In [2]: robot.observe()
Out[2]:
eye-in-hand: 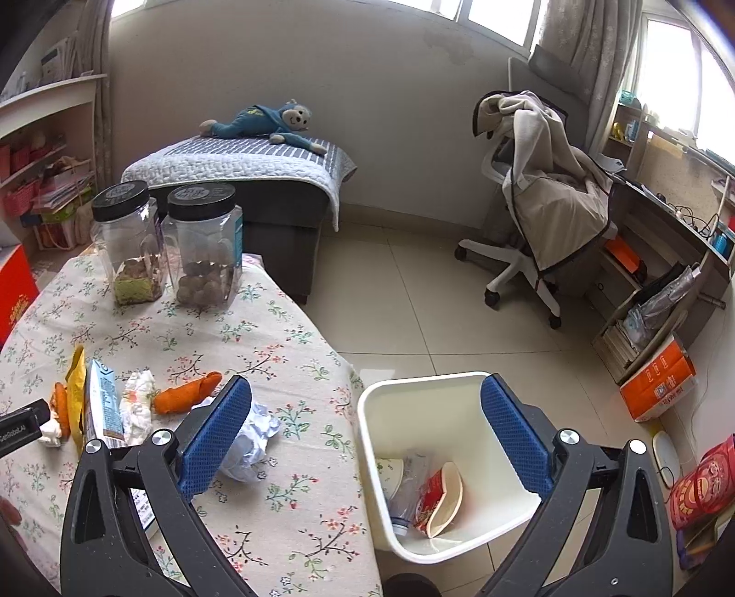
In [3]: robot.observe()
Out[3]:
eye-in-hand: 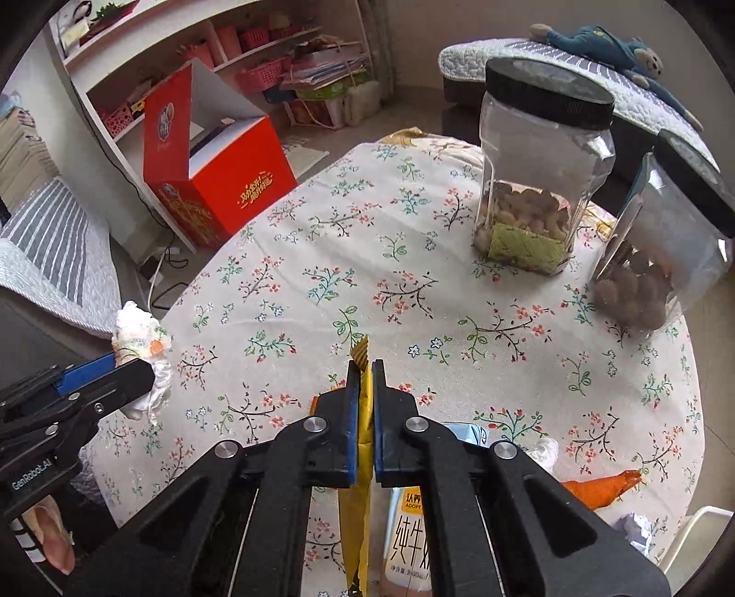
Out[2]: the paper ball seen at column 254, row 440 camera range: 20 cm
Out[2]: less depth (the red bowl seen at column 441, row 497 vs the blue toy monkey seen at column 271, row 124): The red bowl
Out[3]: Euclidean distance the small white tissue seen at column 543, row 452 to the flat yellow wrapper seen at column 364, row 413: 13 cm
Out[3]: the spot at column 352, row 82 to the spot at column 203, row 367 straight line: 108 cm
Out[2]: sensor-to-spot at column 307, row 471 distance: 23 cm
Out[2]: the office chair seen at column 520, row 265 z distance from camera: 107 cm
